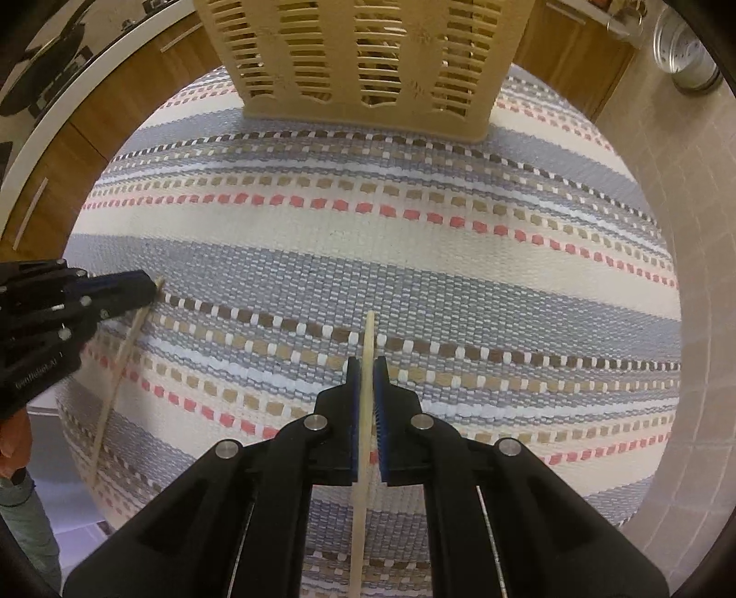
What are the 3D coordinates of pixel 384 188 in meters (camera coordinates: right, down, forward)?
(0.010, -0.063, 0.154)

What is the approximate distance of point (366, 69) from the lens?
121 mm

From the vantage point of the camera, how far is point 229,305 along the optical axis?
14.1 centimetres

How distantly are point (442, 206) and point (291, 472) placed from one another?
14.6 cm

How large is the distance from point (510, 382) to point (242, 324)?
14.2cm

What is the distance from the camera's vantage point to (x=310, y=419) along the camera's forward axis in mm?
81

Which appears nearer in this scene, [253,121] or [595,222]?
[595,222]

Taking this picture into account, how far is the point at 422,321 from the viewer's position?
0.136 m

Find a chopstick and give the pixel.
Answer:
[365, 414]

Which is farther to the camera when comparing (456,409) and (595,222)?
(595,222)

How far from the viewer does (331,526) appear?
0.112 m

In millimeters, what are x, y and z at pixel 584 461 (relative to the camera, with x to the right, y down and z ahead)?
(130, 97, 111)

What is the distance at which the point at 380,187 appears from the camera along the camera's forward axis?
154 mm

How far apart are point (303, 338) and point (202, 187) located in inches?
5.15

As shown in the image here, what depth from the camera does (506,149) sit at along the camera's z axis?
161mm

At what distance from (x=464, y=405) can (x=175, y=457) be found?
0.167 metres

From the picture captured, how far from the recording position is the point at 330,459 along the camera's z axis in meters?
0.069

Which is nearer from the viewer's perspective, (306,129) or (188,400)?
(188,400)
